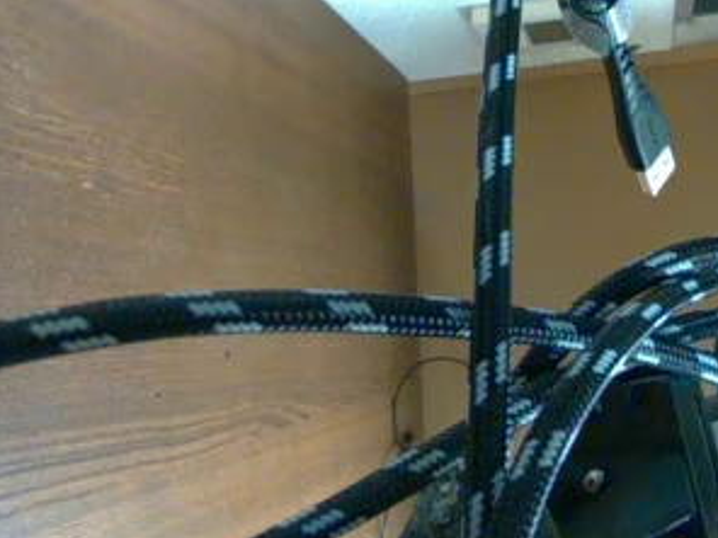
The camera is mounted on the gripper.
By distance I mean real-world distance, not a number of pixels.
Prompt: How far would I have to move to get from the spot at pixel 544,64 to the spot at pixel 253,81 in a straight line?
Response: 0.485 m.

Prompt: Given the spot at pixel 253,81 and the spot at pixel 32,47, return the one farther from the camera.
Response: The spot at pixel 253,81.

Prompt: Looking at this photo, what's the depth of the spot at pixel 57,66?
Response: 0.459 m.

Prompt: Check if the spot at pixel 90,136 is closer to camera than the spot at pixel 437,151. Reply YES or NO.
Response: YES.

